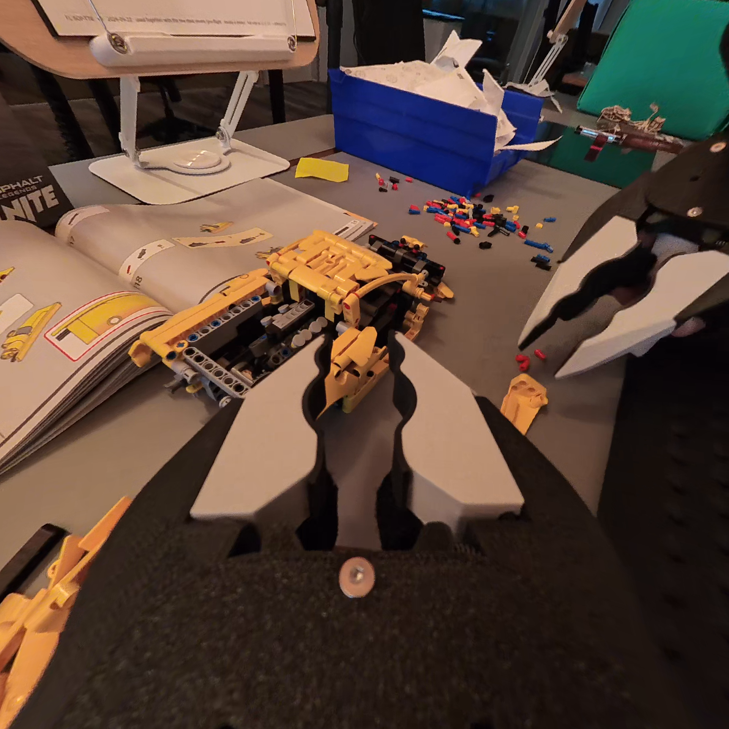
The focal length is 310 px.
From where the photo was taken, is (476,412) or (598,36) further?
(598,36)

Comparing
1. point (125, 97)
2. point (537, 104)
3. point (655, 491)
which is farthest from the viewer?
point (537, 104)

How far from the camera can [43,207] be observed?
294 mm

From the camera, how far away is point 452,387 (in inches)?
3.88

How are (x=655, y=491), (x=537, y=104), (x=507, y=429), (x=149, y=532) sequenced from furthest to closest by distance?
(x=537, y=104)
(x=655, y=491)
(x=507, y=429)
(x=149, y=532)

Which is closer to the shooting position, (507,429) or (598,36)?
(507,429)

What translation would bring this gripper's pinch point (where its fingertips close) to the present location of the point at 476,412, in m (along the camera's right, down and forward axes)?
(0.032, 0.028, -0.064)

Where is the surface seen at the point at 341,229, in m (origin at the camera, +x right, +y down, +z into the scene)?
(-0.027, -0.161, 0.364)

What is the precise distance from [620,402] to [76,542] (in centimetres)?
34.7

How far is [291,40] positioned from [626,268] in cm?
42.9

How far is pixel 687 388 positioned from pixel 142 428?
1.248ft

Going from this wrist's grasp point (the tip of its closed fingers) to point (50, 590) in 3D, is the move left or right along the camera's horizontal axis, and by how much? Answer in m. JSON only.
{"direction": "left", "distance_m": 0.132}

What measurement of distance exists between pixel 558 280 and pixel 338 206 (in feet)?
0.979

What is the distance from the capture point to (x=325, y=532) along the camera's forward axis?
16.2 cm

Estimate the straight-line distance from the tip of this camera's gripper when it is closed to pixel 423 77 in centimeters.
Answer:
58.0

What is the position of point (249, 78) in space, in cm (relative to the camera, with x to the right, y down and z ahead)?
(-14.5, -36.0, 38.6)

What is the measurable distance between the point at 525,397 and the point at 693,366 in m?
0.146

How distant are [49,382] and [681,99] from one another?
1528 mm

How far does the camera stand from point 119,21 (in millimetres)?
256

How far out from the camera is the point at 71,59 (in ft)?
0.803

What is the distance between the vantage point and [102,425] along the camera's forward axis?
0.187 metres

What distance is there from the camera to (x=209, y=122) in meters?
2.440

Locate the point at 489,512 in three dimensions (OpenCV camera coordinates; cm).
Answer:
(2.6, 3.1, 6.4)

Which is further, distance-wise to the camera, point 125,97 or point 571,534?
point 125,97

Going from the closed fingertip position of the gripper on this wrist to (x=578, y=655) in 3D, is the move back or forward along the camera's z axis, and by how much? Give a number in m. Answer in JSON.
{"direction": "back", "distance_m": 0.111}

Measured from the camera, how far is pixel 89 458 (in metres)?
0.174

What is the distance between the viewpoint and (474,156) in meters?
0.421
